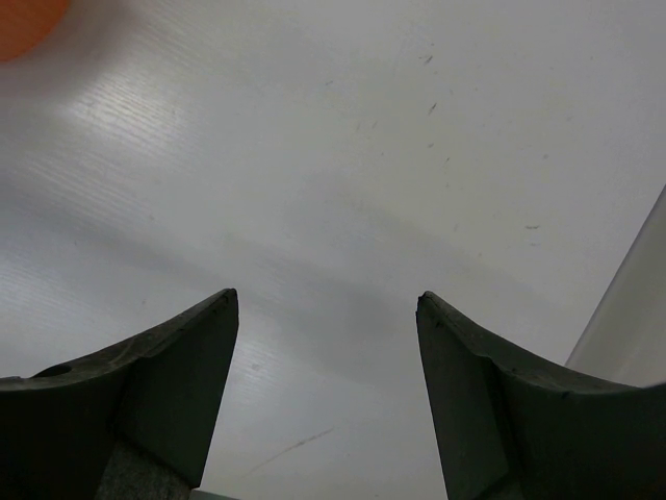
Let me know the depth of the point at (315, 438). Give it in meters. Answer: 0.359 metres
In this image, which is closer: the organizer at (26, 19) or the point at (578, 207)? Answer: The organizer at (26, 19)
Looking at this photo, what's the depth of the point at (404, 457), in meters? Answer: 0.390 metres
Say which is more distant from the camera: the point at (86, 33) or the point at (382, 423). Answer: The point at (382, 423)
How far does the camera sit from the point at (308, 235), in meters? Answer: 0.320 metres
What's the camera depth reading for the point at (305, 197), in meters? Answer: 0.313 metres
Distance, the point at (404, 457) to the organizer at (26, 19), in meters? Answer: 0.429 metres
